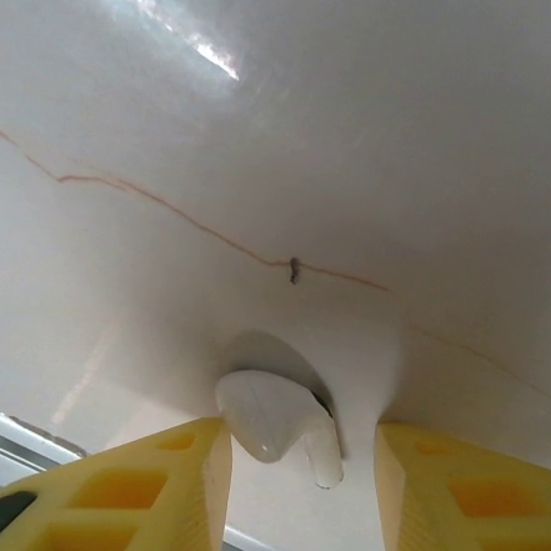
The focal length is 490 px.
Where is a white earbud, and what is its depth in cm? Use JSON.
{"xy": [275, 431], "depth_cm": 8.0}
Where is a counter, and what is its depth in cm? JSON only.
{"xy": [400, 154], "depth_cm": 5.7}
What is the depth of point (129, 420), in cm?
10.3
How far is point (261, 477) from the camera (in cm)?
10.8
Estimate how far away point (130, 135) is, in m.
0.061
